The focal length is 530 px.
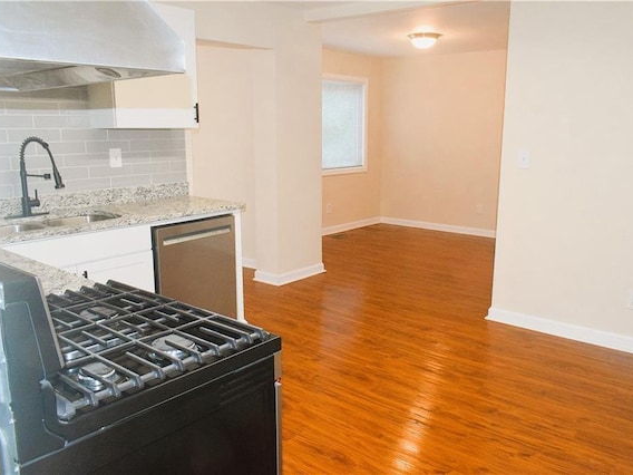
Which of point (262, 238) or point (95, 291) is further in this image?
point (262, 238)

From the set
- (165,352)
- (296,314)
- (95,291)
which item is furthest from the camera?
(296,314)

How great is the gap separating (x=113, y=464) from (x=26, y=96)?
2.55 meters

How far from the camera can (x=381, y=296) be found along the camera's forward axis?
456 centimetres

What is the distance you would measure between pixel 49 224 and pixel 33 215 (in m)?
0.09

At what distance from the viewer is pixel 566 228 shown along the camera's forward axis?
3.56 metres

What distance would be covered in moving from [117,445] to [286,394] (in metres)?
1.88

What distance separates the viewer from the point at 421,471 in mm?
2203

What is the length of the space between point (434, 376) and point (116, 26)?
8.48 feet

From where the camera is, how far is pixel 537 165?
3.62m

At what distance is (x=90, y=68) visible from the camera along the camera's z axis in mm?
1379

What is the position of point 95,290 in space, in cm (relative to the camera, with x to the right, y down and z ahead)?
(-67, 16, 162)

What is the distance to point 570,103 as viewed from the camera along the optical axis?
343 centimetres

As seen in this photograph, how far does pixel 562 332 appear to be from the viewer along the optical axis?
365 cm

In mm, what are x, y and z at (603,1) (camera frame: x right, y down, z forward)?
(1772, -1455, 3236)

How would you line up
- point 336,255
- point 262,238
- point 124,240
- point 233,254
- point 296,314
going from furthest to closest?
point 336,255 → point 262,238 → point 296,314 → point 233,254 → point 124,240

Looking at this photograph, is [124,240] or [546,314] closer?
[124,240]

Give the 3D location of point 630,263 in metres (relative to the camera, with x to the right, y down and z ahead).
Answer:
(2.00, 0.17, 3.35)

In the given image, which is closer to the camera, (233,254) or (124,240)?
(124,240)

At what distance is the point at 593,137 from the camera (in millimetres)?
3375

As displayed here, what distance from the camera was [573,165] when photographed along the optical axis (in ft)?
11.4

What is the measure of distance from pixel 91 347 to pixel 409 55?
22.5 ft

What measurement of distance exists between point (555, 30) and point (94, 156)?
305 centimetres
